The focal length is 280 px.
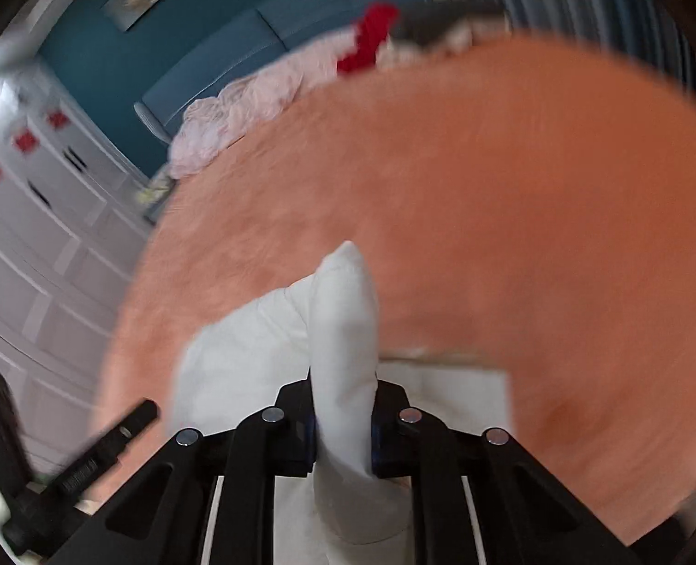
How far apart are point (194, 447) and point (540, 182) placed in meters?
0.367

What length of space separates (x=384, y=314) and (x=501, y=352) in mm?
115

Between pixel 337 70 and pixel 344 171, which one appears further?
pixel 337 70

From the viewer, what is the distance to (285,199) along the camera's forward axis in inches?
19.77

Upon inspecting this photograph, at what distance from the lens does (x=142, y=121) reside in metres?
1.333

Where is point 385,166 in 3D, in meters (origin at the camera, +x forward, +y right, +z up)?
(0.413, 0.059, 0.180)

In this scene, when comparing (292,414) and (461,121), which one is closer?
(292,414)

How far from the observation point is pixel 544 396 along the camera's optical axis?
157 mm

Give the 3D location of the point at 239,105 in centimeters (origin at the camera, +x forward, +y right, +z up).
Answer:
(104.5, -49.0, 81.2)

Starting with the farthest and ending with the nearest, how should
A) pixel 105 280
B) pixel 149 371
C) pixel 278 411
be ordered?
pixel 105 280 > pixel 149 371 > pixel 278 411

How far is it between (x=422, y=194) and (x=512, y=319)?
20.0 cm

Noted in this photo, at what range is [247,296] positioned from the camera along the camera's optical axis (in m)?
0.392

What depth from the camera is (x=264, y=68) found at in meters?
1.068

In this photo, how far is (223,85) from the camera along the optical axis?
1217mm

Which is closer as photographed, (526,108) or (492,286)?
(492,286)

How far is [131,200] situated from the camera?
1505mm

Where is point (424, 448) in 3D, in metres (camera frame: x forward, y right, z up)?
(0.061, 0.019, -0.042)

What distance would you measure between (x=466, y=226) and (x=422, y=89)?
494 mm

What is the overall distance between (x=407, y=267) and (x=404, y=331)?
7.1 cm

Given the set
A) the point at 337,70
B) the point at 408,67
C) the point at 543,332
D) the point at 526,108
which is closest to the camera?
the point at 543,332

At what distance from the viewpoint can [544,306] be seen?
193mm

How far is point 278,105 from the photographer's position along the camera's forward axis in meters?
1.015

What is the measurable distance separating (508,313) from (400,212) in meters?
0.184
